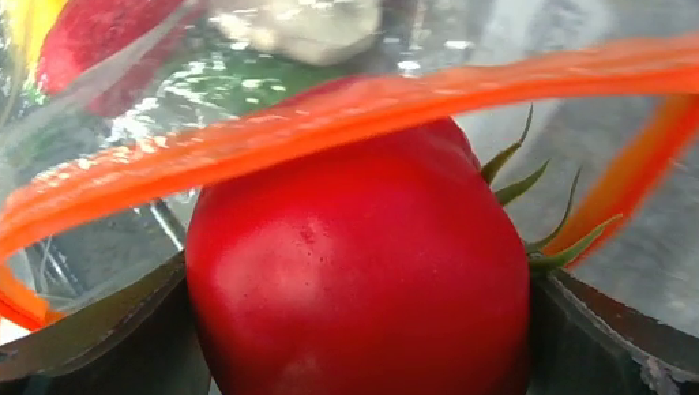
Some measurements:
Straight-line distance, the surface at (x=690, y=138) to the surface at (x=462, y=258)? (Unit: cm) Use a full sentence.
The vector from the surface at (x=690, y=138) to the surface at (x=462, y=258) has a length of 11.8cm.
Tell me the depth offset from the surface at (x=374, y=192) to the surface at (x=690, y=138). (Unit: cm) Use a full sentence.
The depth gap between the surface at (x=374, y=192) and the farther surface at (x=690, y=138) is 7.2cm.
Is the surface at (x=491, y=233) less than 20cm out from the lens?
Yes.
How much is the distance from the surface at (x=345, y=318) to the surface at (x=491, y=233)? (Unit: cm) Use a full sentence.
A straight line from the surface at (x=345, y=318) to the surface at (x=491, y=233) would be 3.1cm long.
